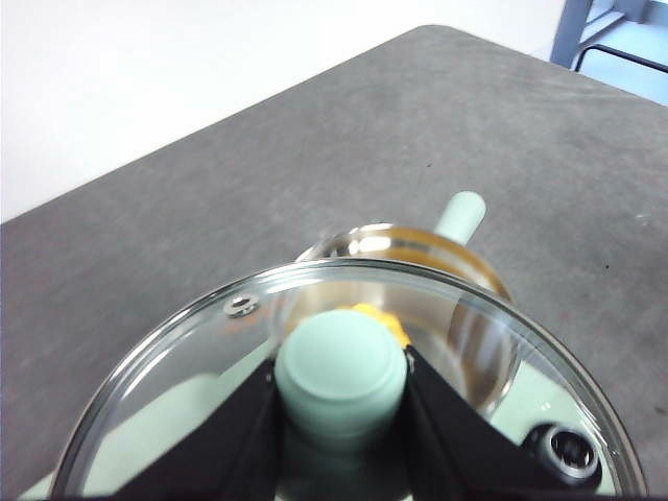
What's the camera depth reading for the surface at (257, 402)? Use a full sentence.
The camera sees the surface at (257, 402) at a depth of 92mm.

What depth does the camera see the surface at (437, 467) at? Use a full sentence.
In this image, the depth of the surface at (437, 467) is roughly 78mm.

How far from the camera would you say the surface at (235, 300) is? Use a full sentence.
The camera sees the surface at (235, 300) at a depth of 176mm.

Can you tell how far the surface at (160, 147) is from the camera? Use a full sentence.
The scene depth at the surface at (160, 147) is 658mm.

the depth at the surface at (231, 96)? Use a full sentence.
The camera sees the surface at (231, 96) at a depth of 700mm.

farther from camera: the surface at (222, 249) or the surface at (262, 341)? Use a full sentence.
Comparing the surface at (222, 249) with the surface at (262, 341), the object at greater depth is the surface at (222, 249).

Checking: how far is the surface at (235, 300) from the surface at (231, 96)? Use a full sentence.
The vector from the surface at (235, 300) to the surface at (231, 96) has a length of 592mm.

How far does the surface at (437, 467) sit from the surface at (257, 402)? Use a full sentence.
A string stretched from the surface at (257, 402) to the surface at (437, 467) would measure 35mm.

